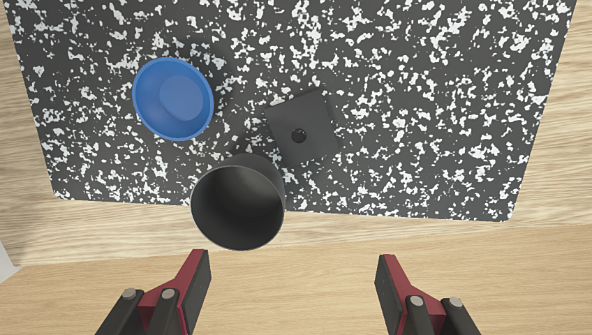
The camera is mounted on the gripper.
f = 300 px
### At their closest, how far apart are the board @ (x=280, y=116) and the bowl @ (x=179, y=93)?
Approximately 62 millimeters

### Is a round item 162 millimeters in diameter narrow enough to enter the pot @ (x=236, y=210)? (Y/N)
N

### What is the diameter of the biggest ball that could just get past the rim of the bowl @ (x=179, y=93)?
Approximately 94 millimeters

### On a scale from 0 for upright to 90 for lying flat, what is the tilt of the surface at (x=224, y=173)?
Approximately 90 deg

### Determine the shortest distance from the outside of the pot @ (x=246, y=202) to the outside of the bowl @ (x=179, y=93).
Approximately 43 millimeters

